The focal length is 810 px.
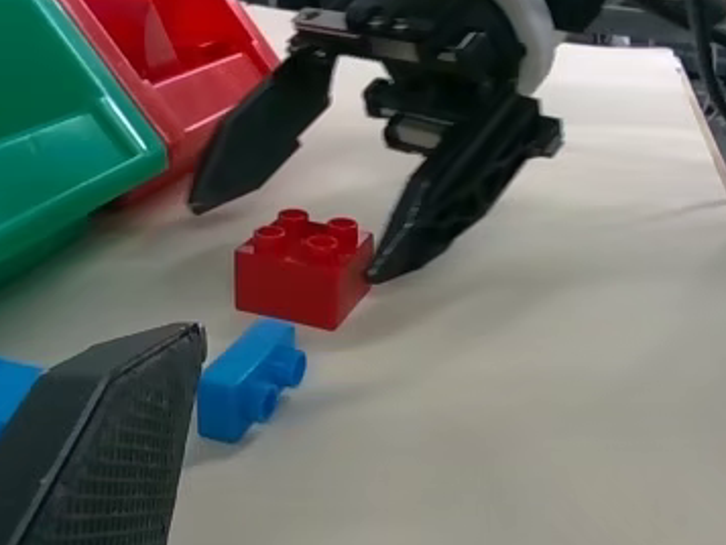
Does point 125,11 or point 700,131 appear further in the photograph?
point 700,131

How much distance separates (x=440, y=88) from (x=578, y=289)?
8.4 centimetres

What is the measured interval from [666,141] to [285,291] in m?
0.299

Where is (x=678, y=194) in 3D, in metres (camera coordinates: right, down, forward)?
(0.147, -0.037, 0.365)

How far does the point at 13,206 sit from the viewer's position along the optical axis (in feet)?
0.734

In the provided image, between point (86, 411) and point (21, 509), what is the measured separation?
1.2cm

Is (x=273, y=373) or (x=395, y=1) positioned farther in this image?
(x=395, y=1)

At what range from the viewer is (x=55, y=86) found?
28.0 centimetres

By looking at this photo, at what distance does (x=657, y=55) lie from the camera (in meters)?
0.718

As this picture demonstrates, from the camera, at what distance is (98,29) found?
287 mm

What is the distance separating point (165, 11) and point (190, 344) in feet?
1.105

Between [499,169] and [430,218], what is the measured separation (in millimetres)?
32

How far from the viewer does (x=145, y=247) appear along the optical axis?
0.946 ft

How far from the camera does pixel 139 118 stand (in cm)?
28.1

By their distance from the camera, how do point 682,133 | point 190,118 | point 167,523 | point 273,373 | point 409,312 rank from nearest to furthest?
point 167,523, point 273,373, point 409,312, point 190,118, point 682,133

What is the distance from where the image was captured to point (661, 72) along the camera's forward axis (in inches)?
25.48

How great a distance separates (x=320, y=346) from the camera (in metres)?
0.233

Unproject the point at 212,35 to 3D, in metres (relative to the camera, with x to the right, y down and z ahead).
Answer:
(-0.072, -0.114, 0.393)

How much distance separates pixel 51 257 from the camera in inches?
10.93

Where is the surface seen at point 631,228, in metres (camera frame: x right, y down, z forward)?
(0.110, -0.018, 0.323)

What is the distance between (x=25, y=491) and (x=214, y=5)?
1.178 ft

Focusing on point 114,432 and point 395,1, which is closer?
point 114,432

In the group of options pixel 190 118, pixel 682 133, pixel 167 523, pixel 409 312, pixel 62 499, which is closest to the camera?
pixel 62 499
